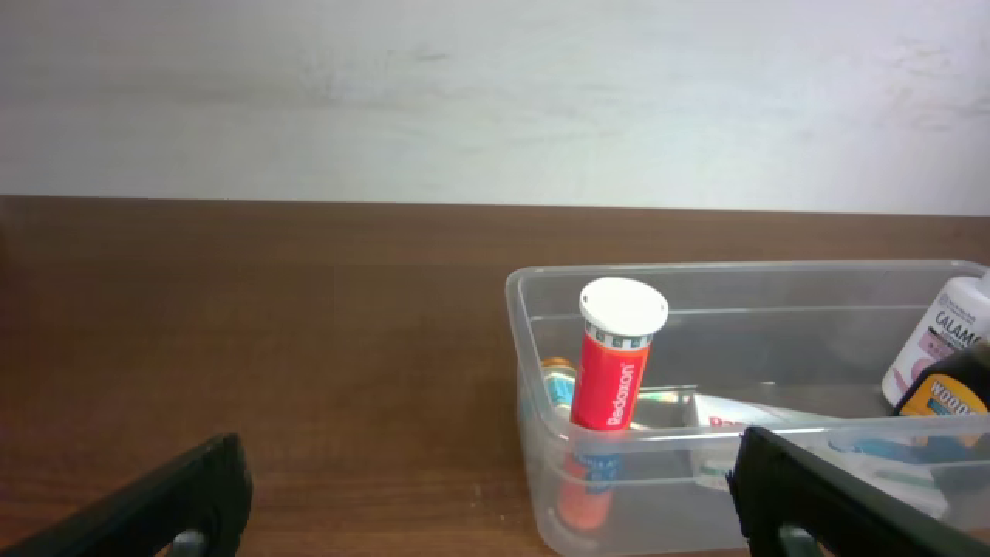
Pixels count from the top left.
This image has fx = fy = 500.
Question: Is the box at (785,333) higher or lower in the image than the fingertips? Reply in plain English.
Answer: The box at (785,333) is higher in the image.

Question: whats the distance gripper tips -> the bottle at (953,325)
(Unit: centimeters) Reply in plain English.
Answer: The distance separating the bottle at (953,325) from the fingertips is 34.6 cm.

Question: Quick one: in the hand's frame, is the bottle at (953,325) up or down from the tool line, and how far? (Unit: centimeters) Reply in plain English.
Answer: In gripper coordinates, the vertical correction needed to align with the bottle at (953,325) is 8.6 cm down.

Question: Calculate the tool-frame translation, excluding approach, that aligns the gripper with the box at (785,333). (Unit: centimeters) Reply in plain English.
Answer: Aligning the claw with the box at (785,333) in the gripper frame takes 19.5 cm right and 11.0 cm down.

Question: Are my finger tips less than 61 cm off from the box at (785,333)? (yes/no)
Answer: Yes.

